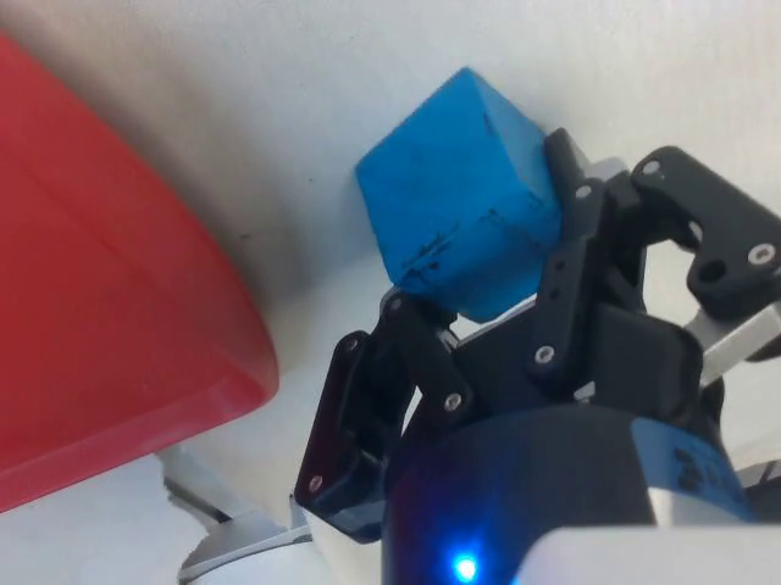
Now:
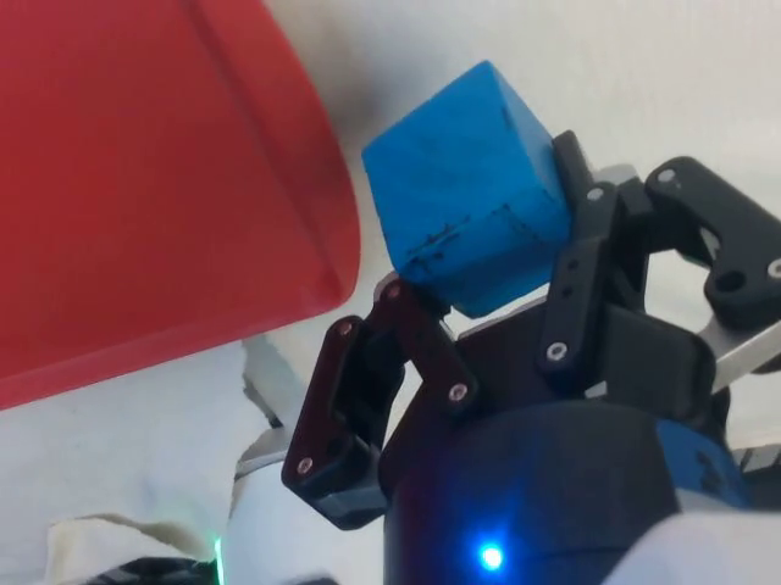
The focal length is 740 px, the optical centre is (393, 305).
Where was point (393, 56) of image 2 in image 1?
[271, 109]
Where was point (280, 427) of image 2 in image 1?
[228, 520]
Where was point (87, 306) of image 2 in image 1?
out of view
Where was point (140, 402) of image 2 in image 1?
[48, 525]
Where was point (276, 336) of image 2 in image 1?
[195, 447]
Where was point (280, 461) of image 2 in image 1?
[231, 562]
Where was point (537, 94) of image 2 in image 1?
hidden
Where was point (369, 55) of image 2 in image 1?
[236, 112]
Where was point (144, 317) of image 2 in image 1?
[18, 446]
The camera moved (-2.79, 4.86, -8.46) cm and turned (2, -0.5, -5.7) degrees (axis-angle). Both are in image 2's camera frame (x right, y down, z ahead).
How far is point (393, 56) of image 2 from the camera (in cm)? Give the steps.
In image 1: (271, 109)
Lens distortion: small
With the camera's turn undone = (271, 109) rotated by (-2, 0.5, 5.7) degrees = (297, 126)
Disparity in x = 297 - 393 = -96 px
Pixels from centre = 297 - 393 = -96 px
Depth = (focal length * move right - pixels from centre * move ahead) / disparity = (740 * (-2.79) - (-96) * (-8.46)) / (-96) = (-2064.6 - 812.16) / (-96) = -2876.76 / (-96) = 30.0 cm
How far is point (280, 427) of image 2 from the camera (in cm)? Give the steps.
In image 1: (228, 520)
Lens distortion: small
With the camera's turn undone = (228, 520) rotated by (-2, 0.5, 5.7) degrees = (211, 530)
Disparity in y = 530 - 427 = 103 px
Pixels from centre = 530 - 305 = 225 px
Depth = (focal length * move down - pixels from centre * move ahead) / disparity = (740 * 4.86 - 225 * (-8.46)) / 103 = (3596.4 - (-1903.5)) / 103 = 5499.9 / 103 = 53.4 cm
